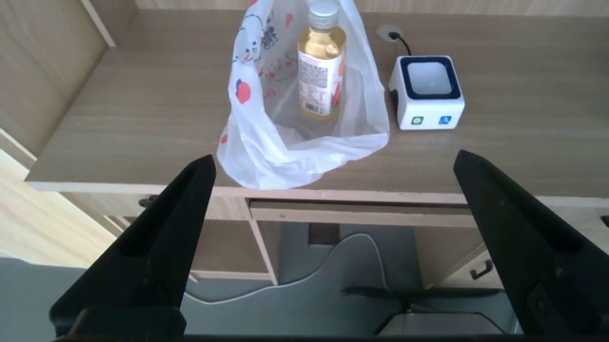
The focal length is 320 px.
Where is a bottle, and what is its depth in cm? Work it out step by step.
Pixel: (322, 41)
Opposite edges: (299, 60), (344, 60)
Size in the image = 344 − 299 = 45 px
Real size ≈ 6.5 cm
Depth = focal length × real size ÷ size in the image = 320 × 6.5 ÷ 45 = 46.2 cm
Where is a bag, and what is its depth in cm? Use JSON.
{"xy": [280, 148], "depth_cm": 36.8}
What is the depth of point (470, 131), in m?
0.526
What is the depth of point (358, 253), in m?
1.135
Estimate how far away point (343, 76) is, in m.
0.530
